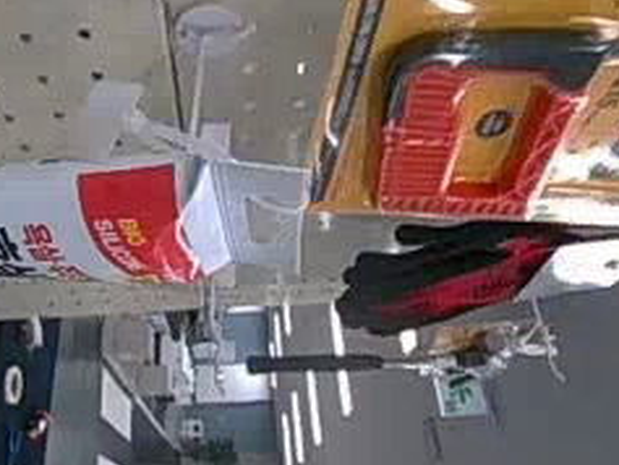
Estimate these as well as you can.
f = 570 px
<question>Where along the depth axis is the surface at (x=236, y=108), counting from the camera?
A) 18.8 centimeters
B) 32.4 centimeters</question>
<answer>B</answer>
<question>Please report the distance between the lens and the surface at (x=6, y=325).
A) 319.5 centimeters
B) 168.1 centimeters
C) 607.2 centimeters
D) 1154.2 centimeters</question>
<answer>B</answer>
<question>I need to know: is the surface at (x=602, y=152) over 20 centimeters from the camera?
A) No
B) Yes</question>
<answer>B</answer>
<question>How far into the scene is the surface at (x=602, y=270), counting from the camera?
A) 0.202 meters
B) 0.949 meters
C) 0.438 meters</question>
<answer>C</answer>
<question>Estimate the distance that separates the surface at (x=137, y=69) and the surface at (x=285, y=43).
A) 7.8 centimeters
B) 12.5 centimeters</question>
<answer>A</answer>
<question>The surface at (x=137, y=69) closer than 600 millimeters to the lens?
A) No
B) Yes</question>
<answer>B</answer>
